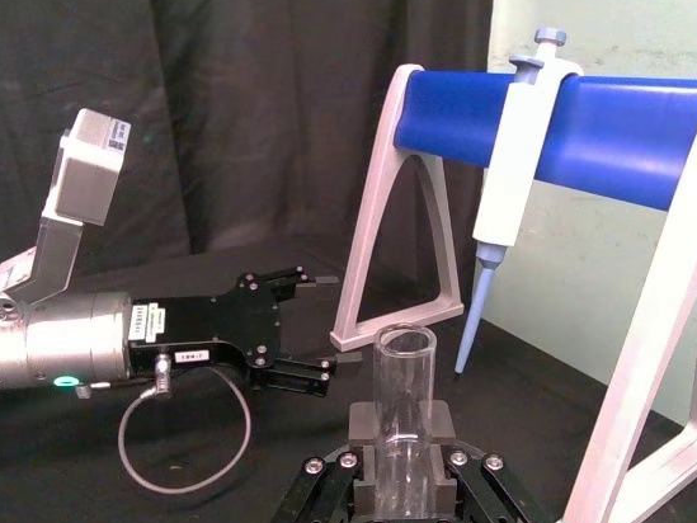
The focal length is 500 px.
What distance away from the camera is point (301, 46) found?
2.395ft

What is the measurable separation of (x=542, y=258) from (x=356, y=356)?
60.0cm

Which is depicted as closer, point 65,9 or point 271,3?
point 65,9

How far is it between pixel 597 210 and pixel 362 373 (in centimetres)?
47.9

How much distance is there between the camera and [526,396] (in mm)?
455

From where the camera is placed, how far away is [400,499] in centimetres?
14.0

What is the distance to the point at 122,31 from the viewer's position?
613mm

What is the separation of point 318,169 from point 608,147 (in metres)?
0.579

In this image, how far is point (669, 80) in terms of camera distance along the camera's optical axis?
0.268 m

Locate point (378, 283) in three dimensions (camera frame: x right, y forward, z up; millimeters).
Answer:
(41, 677, -30)

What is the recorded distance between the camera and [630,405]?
27.2 cm

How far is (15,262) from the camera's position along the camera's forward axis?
283 millimetres

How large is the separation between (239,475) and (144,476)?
69mm

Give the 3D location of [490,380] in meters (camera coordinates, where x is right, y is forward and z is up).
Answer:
(0.137, 0.477, -0.114)

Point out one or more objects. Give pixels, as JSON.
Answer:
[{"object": "test tube", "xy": [403, 385]}]

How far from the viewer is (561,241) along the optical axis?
0.807 meters

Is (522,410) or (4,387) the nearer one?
(4,387)

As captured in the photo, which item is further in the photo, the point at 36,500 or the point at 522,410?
the point at 522,410
